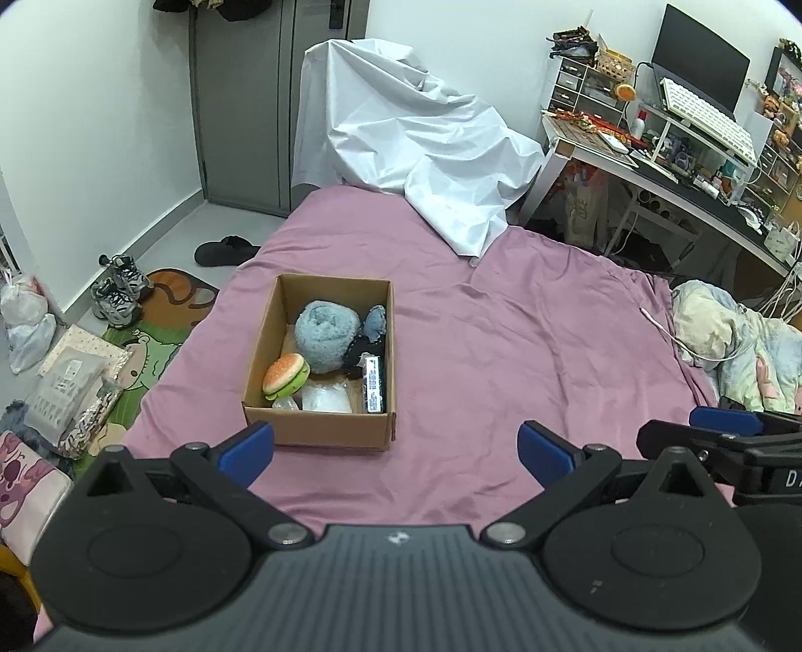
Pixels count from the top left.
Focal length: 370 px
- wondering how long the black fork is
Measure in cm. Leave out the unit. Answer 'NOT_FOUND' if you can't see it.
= NOT_FOUND
- Does this frame include the burger toy?
= Yes
- Point to a pink bedsheet, then give the depth in cm. Answer 'NOT_FOUND' if you can't see it.
= column 501, row 351, 53.6 cm
